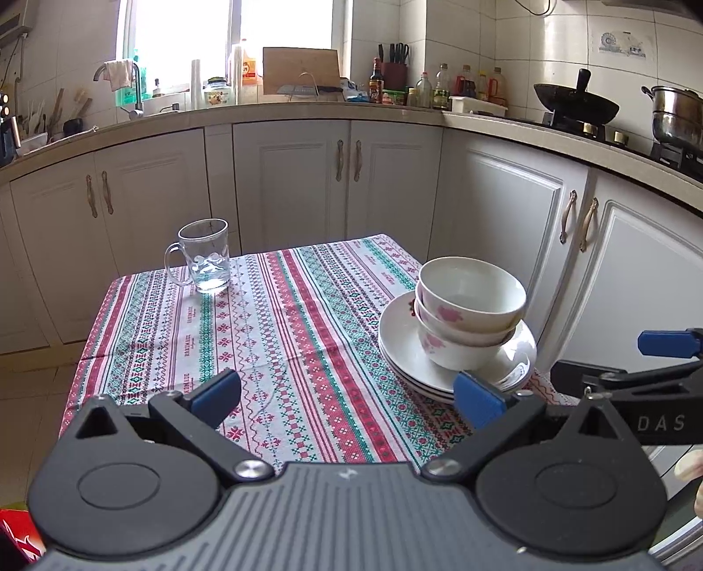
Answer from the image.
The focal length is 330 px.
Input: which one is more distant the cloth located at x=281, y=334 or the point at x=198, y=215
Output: the point at x=198, y=215
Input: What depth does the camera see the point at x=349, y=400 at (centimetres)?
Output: roughly 31.8 centimetres
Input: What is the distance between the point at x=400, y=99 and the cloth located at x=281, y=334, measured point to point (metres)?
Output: roughly 1.272 metres
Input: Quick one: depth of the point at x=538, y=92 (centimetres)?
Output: roughly 80.3 centimetres
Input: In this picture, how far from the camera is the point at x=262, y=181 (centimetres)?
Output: roughly 97.3 centimetres
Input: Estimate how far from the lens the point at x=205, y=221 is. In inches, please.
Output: roughly 18.9 inches
